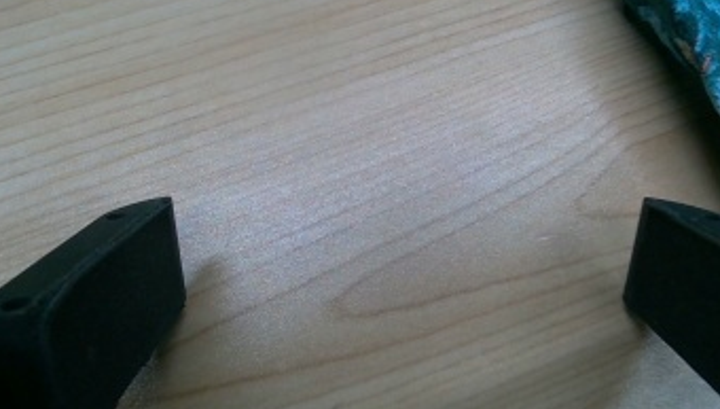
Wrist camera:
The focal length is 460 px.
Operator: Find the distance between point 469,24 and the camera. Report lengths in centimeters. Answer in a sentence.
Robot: The scene depth at point 469,24 is 12.9 centimeters.
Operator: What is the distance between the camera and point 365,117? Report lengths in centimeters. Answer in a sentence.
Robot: The estimated depth of point 365,117 from the camera is 11.6 centimeters.
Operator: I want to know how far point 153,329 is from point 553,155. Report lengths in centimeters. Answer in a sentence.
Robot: The segment joining point 153,329 and point 553,155 has a length of 9.4 centimeters.
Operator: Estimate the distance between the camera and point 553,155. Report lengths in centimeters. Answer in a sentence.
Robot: The distance between the lens and point 553,155 is 11.1 centimeters.
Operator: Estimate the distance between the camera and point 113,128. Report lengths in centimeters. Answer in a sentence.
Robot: The camera sees point 113,128 at a depth of 11.4 centimeters.
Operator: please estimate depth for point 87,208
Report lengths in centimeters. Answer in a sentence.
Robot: Point 87,208 sits 10.5 centimeters from the camera.
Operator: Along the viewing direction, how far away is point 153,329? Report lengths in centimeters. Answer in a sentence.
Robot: From the lens, point 153,329 is about 7.7 centimeters away.
